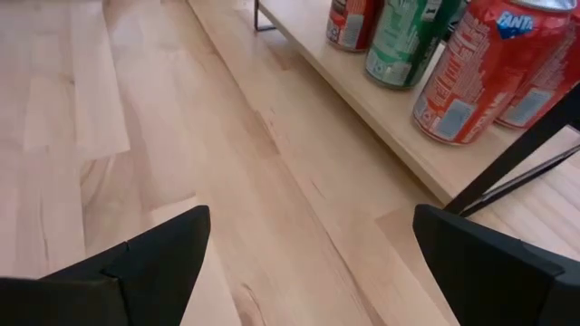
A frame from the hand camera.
Does the green aluminium drink can lie left or right of the jaws? -> Right.
What's the sideways correction so the jaws line up with the canned beverage near (542,91)? -> 21.5 centimeters to the right.
Estimate depth: the canned beverage near (542,91). -> 25.8 centimeters.
What is the remaining forward travel for the fingers to reach the green aluminium drink can? -> 19.6 centimeters.
